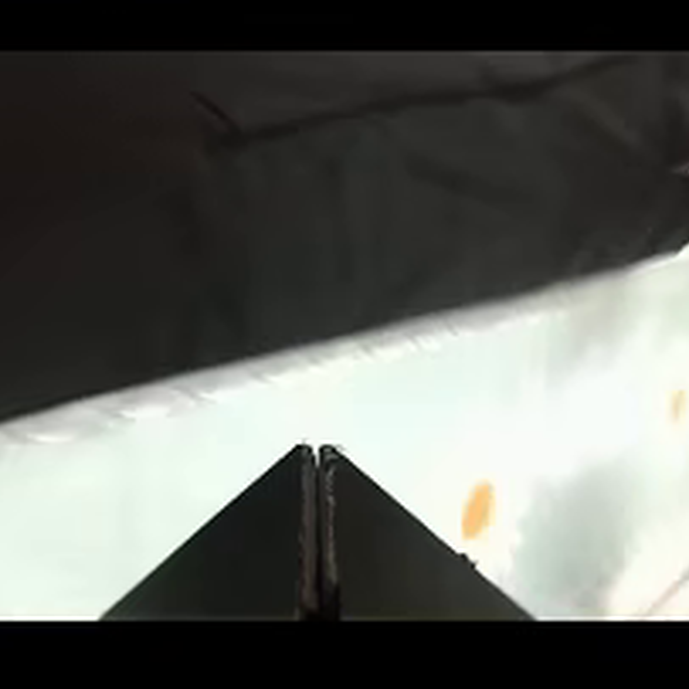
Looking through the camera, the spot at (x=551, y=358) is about 52.7 cm away.
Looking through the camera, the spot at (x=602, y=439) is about 59.8 cm away.
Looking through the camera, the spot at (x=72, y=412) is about 27.7 cm away.
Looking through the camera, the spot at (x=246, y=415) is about 33.7 cm away.
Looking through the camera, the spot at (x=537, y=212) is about 49.2 cm away.
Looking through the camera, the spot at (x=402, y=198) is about 39.6 cm away.
